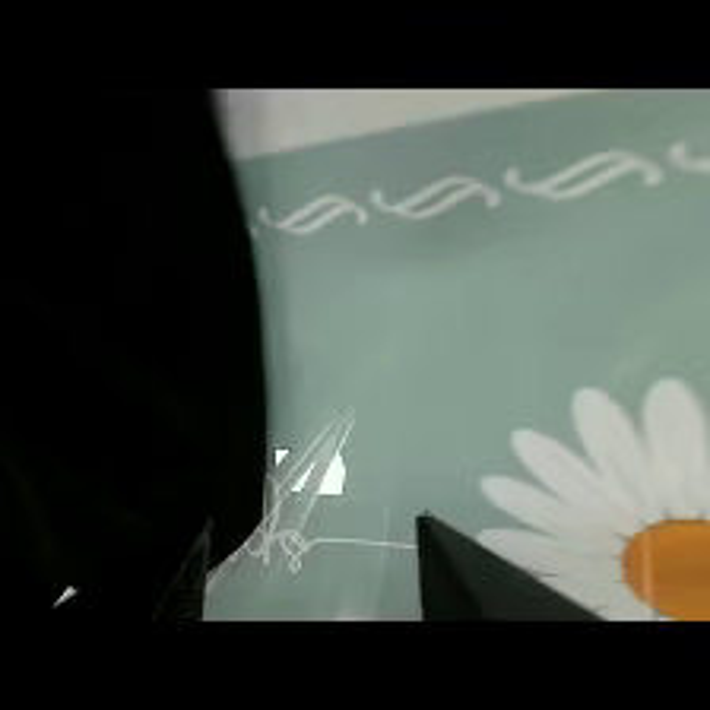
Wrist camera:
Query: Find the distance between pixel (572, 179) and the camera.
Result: It's about 0.174 m away.
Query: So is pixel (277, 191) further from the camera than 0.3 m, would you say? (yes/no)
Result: No.
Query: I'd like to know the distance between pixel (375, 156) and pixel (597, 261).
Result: About 0.063 m apart.
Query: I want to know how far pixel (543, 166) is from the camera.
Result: The camera is 0.176 m from pixel (543, 166).
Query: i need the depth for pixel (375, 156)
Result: 0.191 m.
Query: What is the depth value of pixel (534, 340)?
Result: Its depth is about 0.198 m.
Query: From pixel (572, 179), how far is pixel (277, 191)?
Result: ~0.080 m
